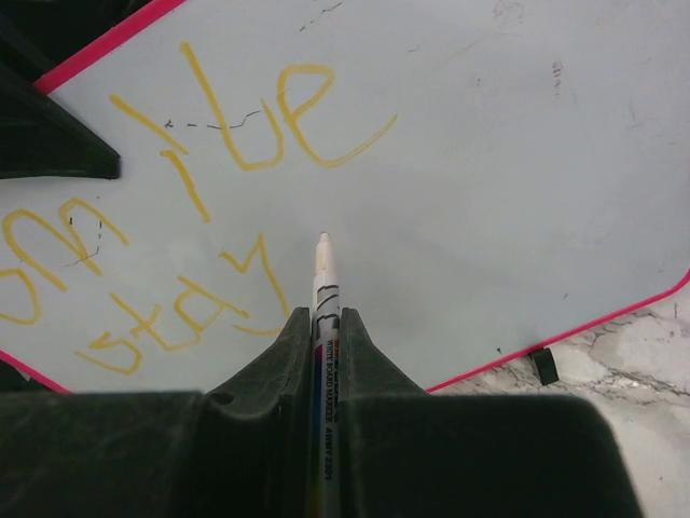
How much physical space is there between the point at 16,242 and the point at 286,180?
0.467 feet

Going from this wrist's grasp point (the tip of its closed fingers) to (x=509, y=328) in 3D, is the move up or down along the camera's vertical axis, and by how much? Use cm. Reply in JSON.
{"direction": "down", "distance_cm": 2.8}

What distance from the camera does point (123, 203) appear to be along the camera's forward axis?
0.21 meters

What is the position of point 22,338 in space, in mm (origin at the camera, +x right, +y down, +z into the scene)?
(-197, 46, 252)

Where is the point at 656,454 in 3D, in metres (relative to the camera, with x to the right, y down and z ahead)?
(0.220, 0.138, 0.299)

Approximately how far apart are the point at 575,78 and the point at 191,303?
23.6 centimetres

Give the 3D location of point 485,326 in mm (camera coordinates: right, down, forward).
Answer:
(96, 46, 296)

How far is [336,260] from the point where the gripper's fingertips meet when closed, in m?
0.10

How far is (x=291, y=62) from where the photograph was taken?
0.18 m

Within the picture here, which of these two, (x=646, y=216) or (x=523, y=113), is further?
(x=646, y=216)

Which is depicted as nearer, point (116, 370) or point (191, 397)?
point (191, 397)

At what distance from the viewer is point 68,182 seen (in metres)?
0.20

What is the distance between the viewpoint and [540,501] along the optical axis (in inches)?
1.16

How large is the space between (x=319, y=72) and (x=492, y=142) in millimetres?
93

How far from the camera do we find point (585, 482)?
0.100 feet

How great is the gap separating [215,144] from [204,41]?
4.3 centimetres

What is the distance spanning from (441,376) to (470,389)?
3.6cm

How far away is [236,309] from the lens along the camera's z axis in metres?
0.26

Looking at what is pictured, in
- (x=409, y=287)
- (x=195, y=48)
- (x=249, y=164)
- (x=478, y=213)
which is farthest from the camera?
(x=409, y=287)

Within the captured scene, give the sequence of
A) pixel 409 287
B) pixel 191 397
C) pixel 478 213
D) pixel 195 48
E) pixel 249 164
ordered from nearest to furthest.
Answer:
1. pixel 191 397
2. pixel 195 48
3. pixel 249 164
4. pixel 478 213
5. pixel 409 287

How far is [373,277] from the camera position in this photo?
0.841ft

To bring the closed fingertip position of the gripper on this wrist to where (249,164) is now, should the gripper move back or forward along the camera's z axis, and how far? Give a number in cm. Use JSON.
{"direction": "forward", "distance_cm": 5.5}

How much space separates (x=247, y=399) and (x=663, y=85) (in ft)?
0.81

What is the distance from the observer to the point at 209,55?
0.571ft

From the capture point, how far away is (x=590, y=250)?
0.27 metres

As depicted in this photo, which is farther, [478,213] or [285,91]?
[478,213]

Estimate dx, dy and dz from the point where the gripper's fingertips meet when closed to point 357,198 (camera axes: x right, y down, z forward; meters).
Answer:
(0.011, -0.053, 0.073)
